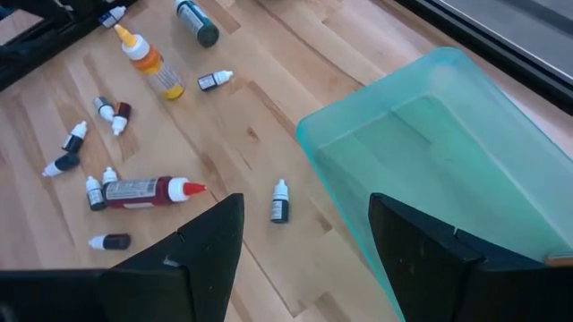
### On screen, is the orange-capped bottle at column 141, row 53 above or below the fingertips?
above

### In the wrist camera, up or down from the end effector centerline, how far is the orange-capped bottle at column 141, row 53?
up by 5.5 centimetres

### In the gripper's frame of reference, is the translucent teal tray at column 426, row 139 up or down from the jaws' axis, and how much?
down by 3.9 centimetres

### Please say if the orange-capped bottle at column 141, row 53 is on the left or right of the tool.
left

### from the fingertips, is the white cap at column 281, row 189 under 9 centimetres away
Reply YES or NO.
NO

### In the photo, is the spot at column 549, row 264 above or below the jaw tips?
below

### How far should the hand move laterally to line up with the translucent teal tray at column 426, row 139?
right by 15.0 centimetres

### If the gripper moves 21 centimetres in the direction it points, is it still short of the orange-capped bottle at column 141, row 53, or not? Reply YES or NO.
YES

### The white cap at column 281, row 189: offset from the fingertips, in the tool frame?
left by 1.6 centimetres, down by 8.8 centimetres and forward by 19.7 centimetres

